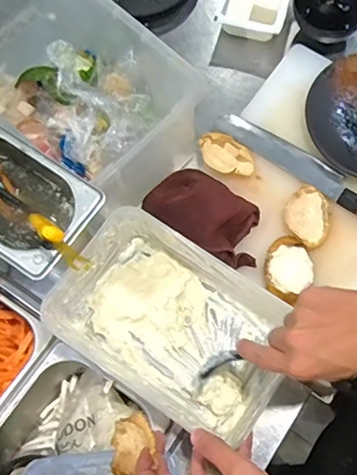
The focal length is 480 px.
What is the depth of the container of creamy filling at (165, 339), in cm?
54.4
